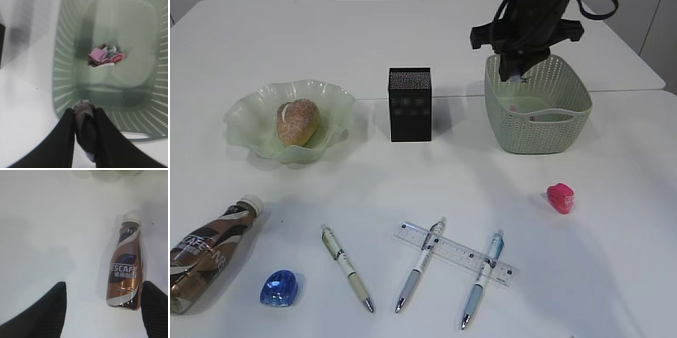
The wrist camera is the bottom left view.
> How much jaw opening does the coffee bottle near <125, 271> require? Round it. Don't use digits.
five centimetres
> Measure the coffee bottle near <125, 271> for me, longest side. Round it. Don't use digits.
sixteen centimetres
> Checking: how far is the coffee bottle near <125, 271> from my camera right now? Round it. Don't use digits.
twenty-seven centimetres
